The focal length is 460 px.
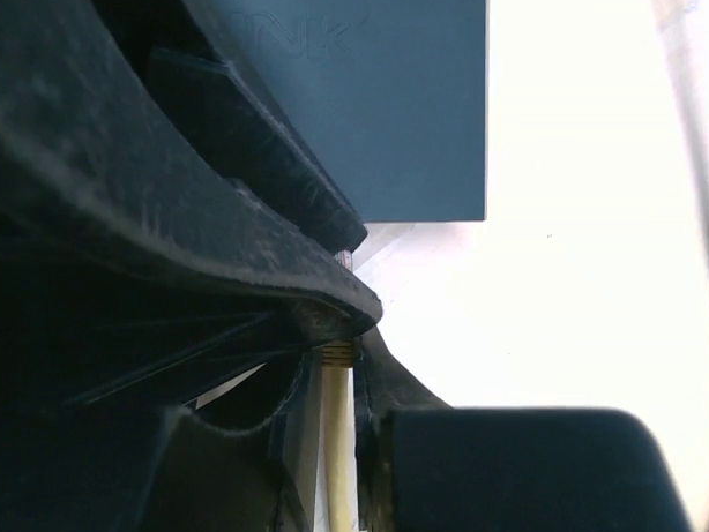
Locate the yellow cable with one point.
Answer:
(336, 448)

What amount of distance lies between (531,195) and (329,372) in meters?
0.10

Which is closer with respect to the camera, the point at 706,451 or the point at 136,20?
the point at 136,20

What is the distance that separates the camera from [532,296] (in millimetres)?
170

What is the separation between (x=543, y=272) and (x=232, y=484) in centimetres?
15.1

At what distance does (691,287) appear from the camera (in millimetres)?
189

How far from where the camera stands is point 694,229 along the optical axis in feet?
0.62

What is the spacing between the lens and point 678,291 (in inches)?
7.38

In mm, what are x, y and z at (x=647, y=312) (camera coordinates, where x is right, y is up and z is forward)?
(119, -19, 184)

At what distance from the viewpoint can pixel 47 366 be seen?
61 millimetres

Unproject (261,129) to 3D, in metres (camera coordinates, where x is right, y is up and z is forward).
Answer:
(-0.018, 0.027, 0.089)

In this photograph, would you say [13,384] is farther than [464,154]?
No

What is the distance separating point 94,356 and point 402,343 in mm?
109

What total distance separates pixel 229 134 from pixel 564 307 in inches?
5.58

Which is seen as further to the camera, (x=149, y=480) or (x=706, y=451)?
(x=706, y=451)

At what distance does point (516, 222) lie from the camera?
16.6 cm

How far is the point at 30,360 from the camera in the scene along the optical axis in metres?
0.06

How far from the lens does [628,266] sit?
0.18 metres
